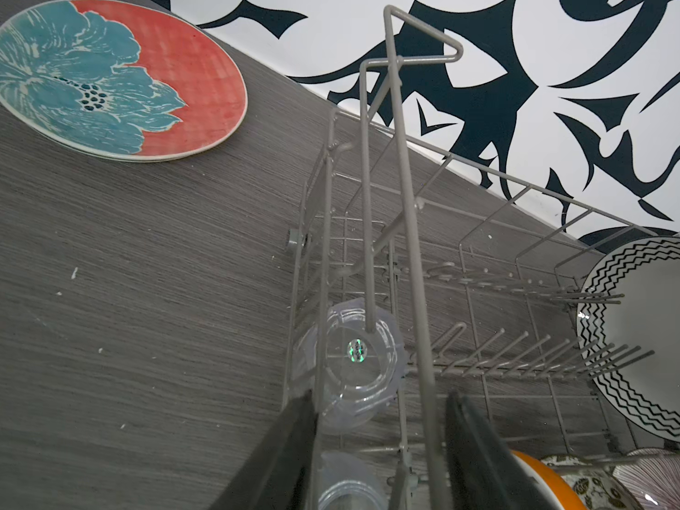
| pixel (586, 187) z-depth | 0.563 m |
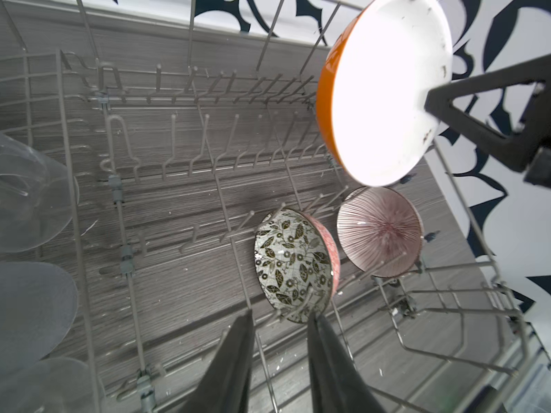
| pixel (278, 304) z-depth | 0.285 m |
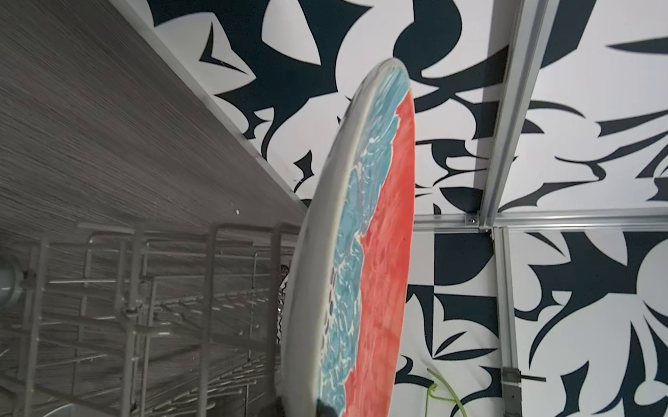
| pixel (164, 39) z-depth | 0.425 m |
